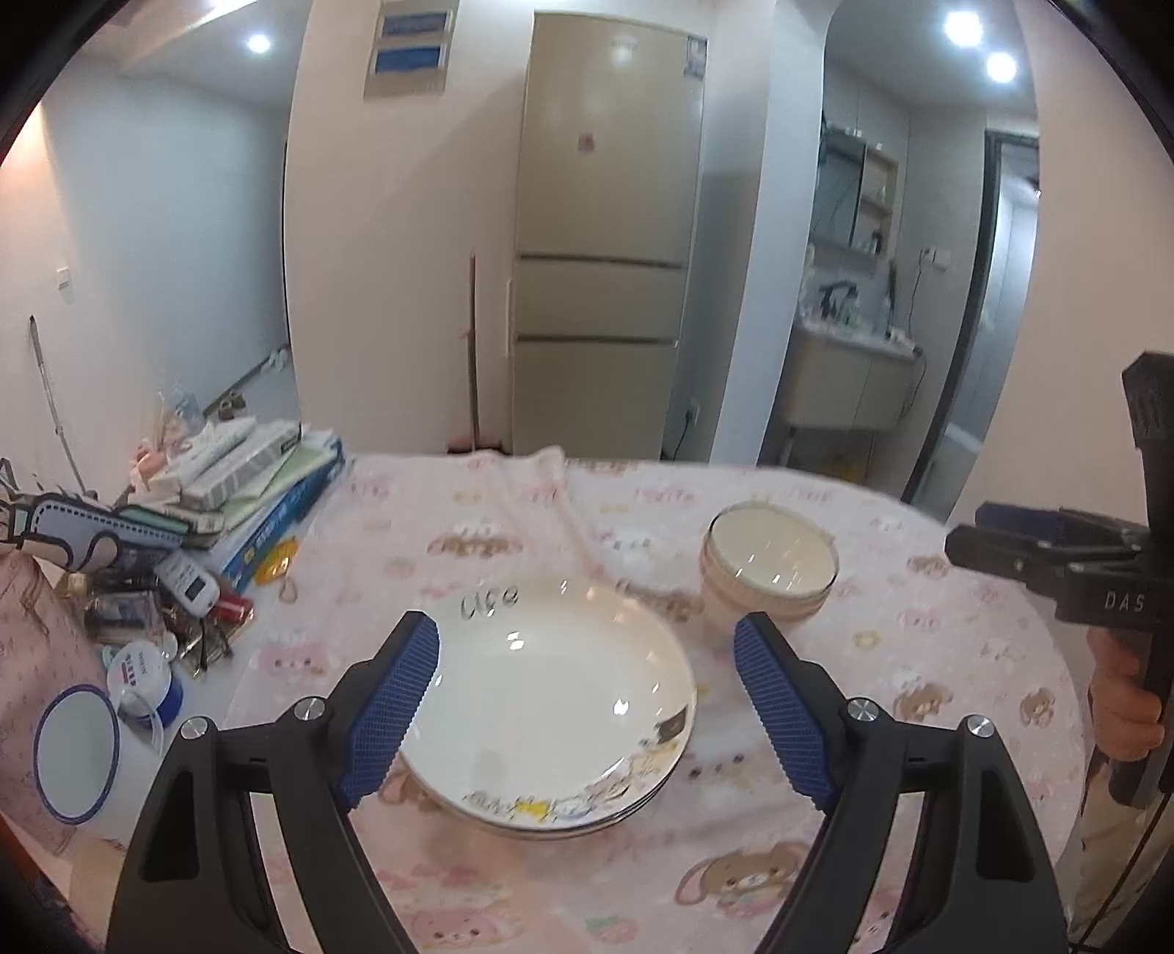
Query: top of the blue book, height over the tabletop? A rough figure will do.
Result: 0.03 m
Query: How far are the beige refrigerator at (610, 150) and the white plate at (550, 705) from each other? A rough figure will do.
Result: 1.31 m
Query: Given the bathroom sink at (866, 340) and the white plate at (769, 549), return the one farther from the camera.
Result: the bathroom sink
